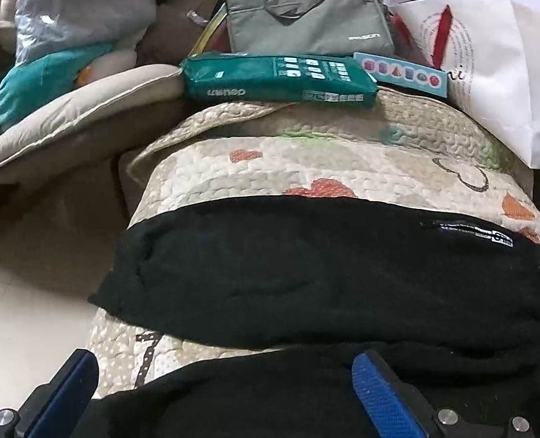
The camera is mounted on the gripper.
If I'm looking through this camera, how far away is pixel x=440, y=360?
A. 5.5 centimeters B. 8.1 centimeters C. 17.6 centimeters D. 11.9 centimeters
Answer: C
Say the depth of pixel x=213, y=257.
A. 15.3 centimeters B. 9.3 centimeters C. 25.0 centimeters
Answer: C
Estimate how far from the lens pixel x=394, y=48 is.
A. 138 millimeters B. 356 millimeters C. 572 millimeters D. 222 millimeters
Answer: C
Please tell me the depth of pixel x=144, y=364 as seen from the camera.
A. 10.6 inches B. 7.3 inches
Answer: B
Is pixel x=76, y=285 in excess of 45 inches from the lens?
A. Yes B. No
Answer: B
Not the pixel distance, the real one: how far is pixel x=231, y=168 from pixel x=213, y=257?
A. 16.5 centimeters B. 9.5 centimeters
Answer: A
